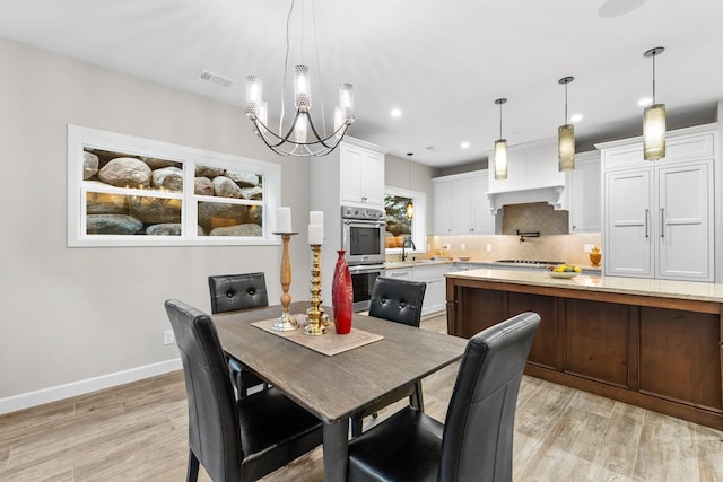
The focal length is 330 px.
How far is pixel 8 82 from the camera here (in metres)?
2.41

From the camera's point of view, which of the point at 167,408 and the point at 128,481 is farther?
the point at 167,408

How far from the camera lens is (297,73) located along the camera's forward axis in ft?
5.77

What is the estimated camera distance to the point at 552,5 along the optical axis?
81.0 inches

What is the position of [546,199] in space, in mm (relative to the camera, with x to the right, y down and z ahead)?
(2750, -622, 4945)

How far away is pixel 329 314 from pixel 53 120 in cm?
262

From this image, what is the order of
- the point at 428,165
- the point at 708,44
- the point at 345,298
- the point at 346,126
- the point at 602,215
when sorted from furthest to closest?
the point at 428,165, the point at 602,215, the point at 708,44, the point at 346,126, the point at 345,298

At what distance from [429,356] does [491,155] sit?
4.65 metres

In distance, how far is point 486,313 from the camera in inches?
133

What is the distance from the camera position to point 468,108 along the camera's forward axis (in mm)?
3703

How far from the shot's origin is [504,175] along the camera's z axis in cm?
316

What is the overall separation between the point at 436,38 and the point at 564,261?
4.19 metres

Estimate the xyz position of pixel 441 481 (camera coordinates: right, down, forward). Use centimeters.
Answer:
(23, 70, 97)

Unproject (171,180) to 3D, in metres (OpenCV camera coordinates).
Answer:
(-1.88, -0.60, 3.28)

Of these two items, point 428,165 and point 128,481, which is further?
point 428,165

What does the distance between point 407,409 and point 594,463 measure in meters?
1.24

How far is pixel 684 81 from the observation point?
3.06 metres

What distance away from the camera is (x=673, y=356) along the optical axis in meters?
2.36

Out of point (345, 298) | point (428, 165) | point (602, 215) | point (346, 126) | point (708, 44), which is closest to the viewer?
point (345, 298)

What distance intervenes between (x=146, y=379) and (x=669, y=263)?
18.1ft

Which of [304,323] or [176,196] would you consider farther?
[176,196]

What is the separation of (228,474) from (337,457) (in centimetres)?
42

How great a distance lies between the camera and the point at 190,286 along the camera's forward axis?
10.7 ft
